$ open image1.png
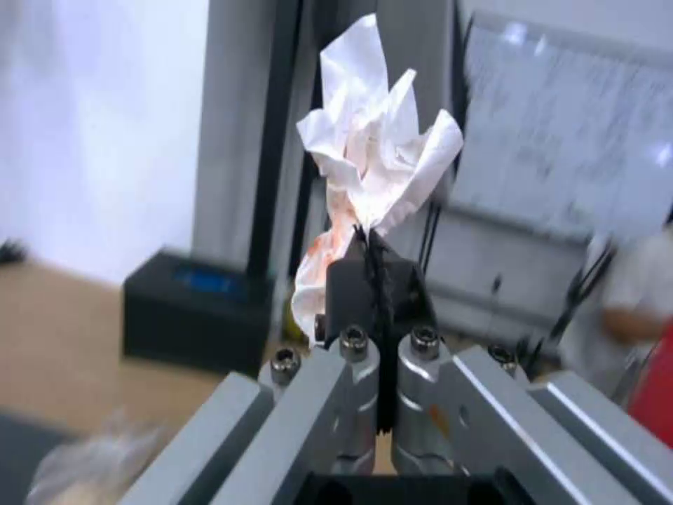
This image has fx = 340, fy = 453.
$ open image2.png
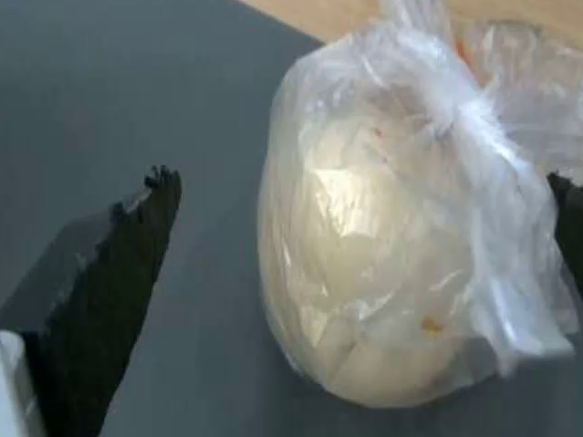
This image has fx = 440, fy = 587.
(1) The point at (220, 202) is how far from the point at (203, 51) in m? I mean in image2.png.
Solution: Approximately 0.07 m.
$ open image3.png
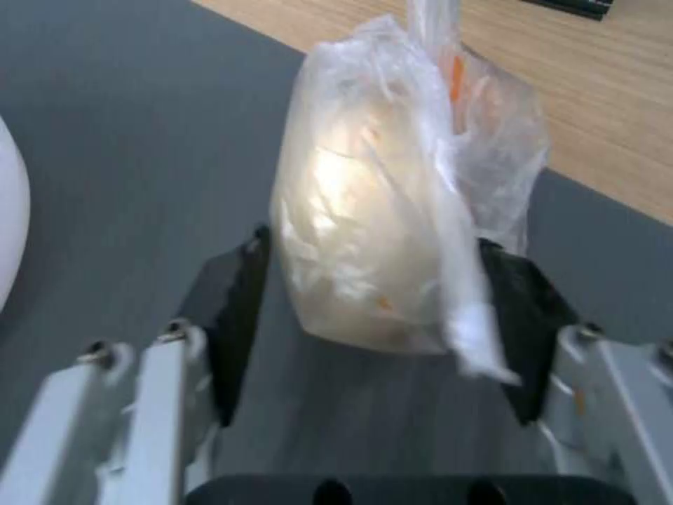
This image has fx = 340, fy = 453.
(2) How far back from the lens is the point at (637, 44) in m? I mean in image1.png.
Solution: Looks like 2.29 m.
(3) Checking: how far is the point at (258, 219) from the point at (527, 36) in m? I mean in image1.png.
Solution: They're about 2.42 m apart.
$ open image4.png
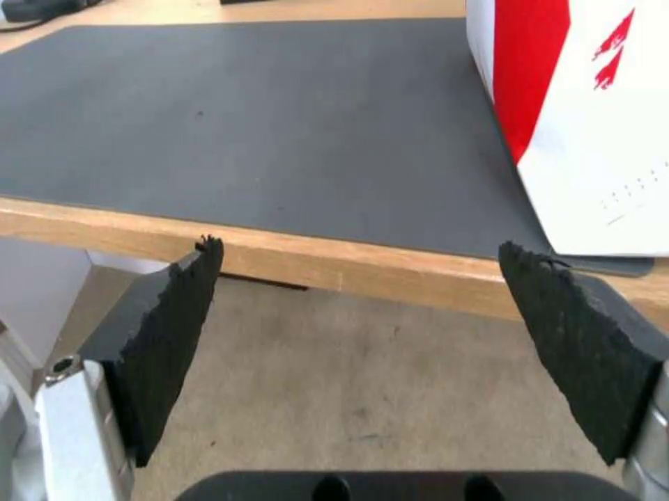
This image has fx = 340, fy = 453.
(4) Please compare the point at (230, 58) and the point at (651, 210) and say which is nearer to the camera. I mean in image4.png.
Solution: Pretty sure it's the point at (651, 210).
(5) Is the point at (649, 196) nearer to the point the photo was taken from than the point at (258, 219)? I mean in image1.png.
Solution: no
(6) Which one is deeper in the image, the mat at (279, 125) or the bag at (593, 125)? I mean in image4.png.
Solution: The mat.
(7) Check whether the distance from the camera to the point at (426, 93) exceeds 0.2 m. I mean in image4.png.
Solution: yes
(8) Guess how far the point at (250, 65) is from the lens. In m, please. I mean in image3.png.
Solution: Approximately 0.22 m.
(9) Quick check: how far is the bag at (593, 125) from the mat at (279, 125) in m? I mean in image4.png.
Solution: roughly 0.27 m
